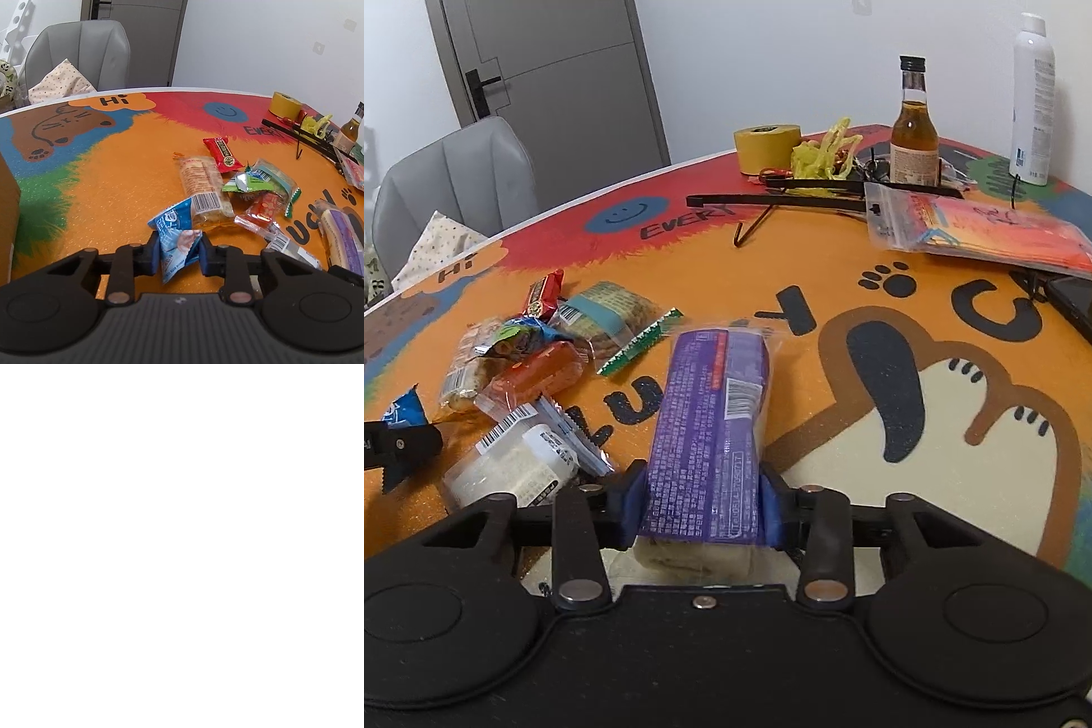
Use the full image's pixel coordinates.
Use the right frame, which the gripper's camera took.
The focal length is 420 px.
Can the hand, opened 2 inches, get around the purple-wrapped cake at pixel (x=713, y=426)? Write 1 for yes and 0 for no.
1

